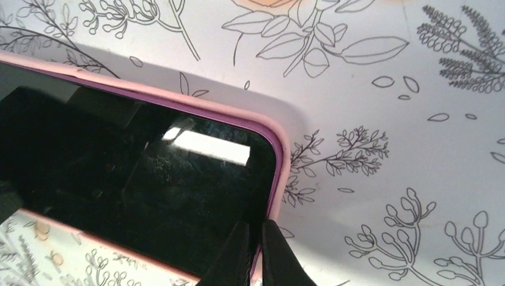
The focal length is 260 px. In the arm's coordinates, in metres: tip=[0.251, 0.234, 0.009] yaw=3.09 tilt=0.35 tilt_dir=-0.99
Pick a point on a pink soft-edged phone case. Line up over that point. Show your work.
Pink soft-edged phone case: at (246, 119)
Spot straight below the gripper: (263, 224)
Gap right in the picture ~ -0.006 m
Gap up in the picture ~ 0.043 m
Picture right, in the arm's axes = (cos(yaw), sin(yaw)) = (cos(3.09), sin(3.09)) = (-0.999, 0.052)
Picture up, in the arm's axes = (-sin(yaw), cos(yaw)) = (-0.052, -0.999)
Move = gap right * picture right + gap up * picture up = -0.006 * (-0.999, 0.052) + 0.043 * (-0.052, -0.999) = (0.004, -0.043) m
New position = tip + move = (0.251, 0.234) + (0.004, -0.043) = (0.255, 0.191) m
Length of the move = sqrt(0.004**2 + (-0.043)**2) = 0.043 m
Lined up to begin with (within 0.02 m)? 0.043 >= 0.02, so no
